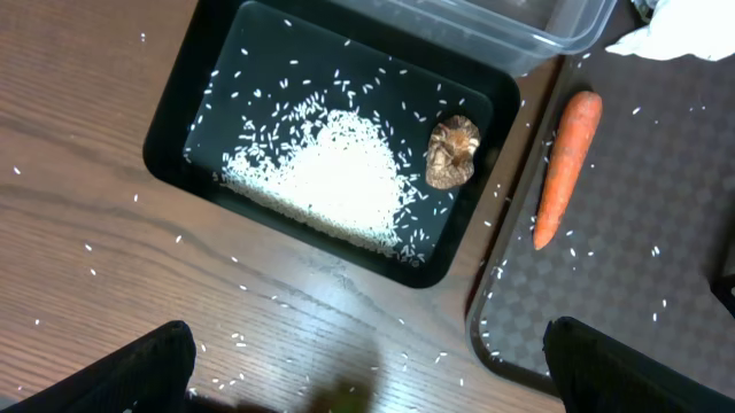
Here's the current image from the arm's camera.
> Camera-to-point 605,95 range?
That's 322 mm.
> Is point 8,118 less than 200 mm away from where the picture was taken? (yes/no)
no
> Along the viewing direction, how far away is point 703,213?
321 mm or so.
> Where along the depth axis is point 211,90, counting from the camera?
Estimated at 342 mm.
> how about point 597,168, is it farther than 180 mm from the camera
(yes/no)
yes
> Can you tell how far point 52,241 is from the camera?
The depth is 356 mm.
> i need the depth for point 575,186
Around 327 mm.
